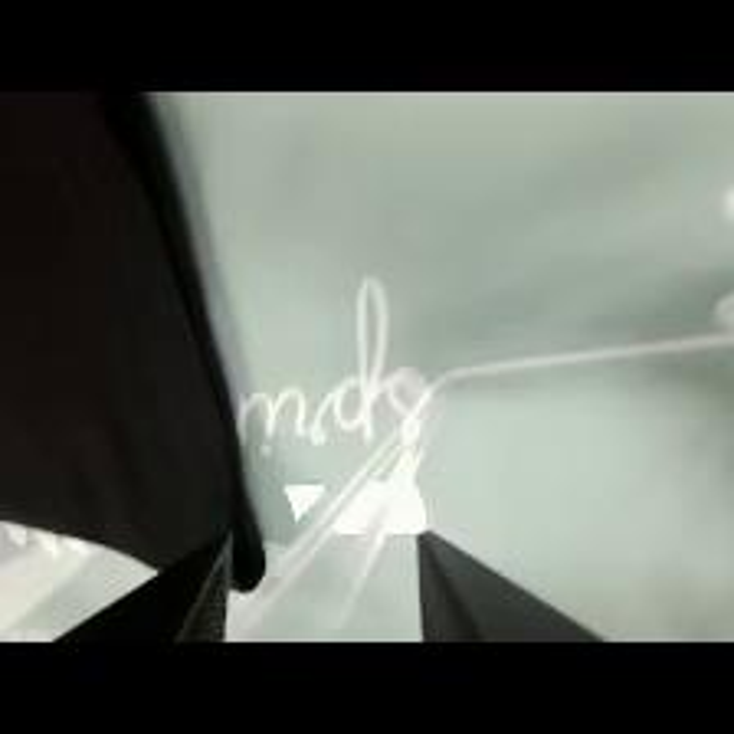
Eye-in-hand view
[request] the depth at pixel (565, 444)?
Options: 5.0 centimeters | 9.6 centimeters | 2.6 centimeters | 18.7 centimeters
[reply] 18.7 centimeters
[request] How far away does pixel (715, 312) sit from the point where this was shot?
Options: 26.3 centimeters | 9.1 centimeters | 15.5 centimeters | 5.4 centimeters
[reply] 15.5 centimeters
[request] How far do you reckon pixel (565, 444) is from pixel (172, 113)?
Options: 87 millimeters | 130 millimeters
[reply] 130 millimeters
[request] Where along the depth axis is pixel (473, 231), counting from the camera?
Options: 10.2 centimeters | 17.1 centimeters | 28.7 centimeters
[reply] 17.1 centimeters
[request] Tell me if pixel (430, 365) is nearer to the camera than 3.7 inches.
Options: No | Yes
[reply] No
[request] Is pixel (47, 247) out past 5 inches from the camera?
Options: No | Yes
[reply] Yes
